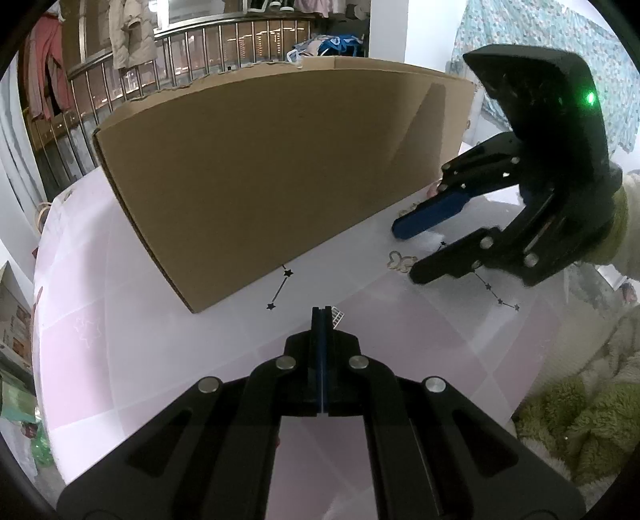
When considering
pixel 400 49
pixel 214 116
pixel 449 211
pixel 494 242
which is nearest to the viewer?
pixel 214 116

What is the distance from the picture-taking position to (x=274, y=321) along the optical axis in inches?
5.23

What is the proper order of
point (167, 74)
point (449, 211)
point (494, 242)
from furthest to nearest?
point (167, 74)
point (449, 211)
point (494, 242)

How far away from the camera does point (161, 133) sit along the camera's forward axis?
0.207 ft

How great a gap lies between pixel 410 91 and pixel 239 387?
0.175 metres

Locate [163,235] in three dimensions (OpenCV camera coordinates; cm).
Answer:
(-6.7, -0.8, 8.8)

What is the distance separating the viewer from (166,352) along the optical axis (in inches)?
4.49

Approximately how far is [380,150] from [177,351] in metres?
0.174

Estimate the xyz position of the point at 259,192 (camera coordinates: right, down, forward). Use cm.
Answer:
(-2.9, -2.9, 10.9)

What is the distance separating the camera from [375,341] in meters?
0.126

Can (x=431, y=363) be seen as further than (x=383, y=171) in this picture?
No

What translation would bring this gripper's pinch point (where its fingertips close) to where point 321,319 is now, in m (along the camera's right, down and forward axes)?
(0.000, -0.006, -0.025)

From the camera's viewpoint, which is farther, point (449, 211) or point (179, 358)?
point (449, 211)

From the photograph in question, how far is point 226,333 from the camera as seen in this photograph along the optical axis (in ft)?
0.414

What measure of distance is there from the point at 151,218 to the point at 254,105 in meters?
0.060

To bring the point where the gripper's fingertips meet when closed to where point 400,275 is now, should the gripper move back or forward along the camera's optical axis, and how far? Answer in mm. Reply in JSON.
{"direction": "forward", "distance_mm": 26}

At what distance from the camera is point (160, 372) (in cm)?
10.5

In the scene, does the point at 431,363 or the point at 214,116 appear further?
the point at 431,363

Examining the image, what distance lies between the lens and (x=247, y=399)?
5.8cm

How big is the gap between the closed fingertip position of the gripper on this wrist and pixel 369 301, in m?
0.032

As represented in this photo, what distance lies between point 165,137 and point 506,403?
0.208 metres

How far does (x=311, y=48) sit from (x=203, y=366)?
6.339ft

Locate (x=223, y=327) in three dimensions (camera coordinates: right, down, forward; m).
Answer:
(-0.057, 0.042, 0.129)

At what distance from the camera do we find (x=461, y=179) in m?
0.147

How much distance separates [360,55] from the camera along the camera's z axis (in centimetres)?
127.8

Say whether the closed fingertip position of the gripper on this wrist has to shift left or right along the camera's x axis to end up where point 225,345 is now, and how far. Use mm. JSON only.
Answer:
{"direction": "left", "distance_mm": 53}

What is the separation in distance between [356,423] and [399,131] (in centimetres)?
17.2
